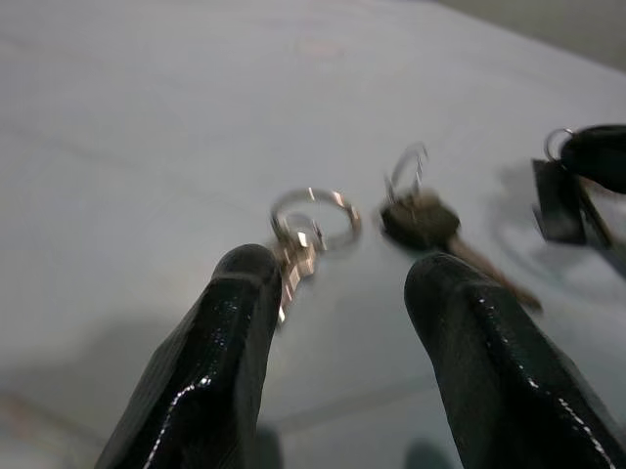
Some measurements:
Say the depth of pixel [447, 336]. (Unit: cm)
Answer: 8.1
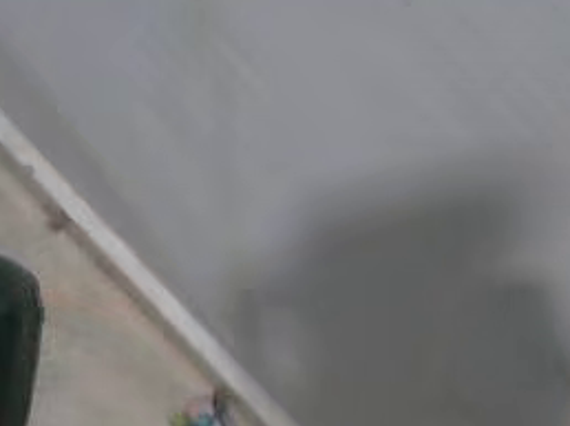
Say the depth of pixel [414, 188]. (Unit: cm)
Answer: 21.9
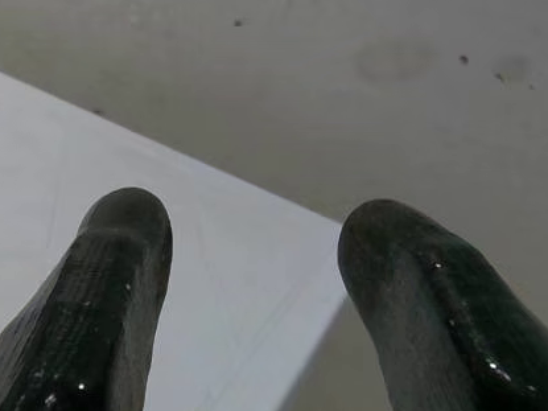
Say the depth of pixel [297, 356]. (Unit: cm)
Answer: 30.3
